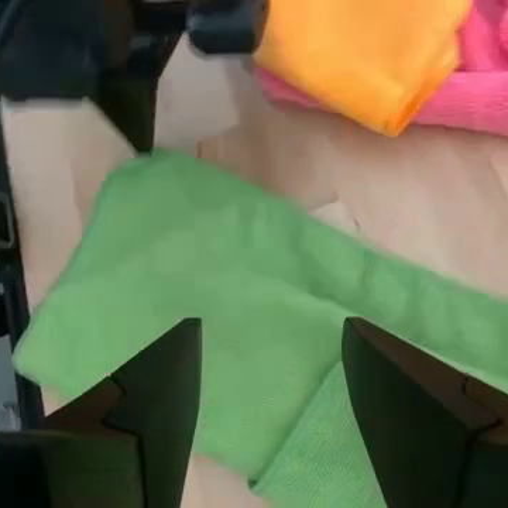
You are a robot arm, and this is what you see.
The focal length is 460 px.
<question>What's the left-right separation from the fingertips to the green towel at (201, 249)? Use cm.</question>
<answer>Left: 3.6 centimeters.</answer>
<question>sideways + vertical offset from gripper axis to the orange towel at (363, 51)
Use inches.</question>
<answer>Right: 2.5 inches / up: 2.9 inches.</answer>
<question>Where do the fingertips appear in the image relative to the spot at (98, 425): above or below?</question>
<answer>Above.</answer>
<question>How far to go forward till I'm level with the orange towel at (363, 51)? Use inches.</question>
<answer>7.8 inches.</answer>
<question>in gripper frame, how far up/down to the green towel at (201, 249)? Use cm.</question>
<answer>Down: 5.0 centimeters.</answer>
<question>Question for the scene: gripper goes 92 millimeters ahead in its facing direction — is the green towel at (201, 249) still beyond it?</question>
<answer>Yes.</answer>
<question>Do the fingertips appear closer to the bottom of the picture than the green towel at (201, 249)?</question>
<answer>Yes.</answer>
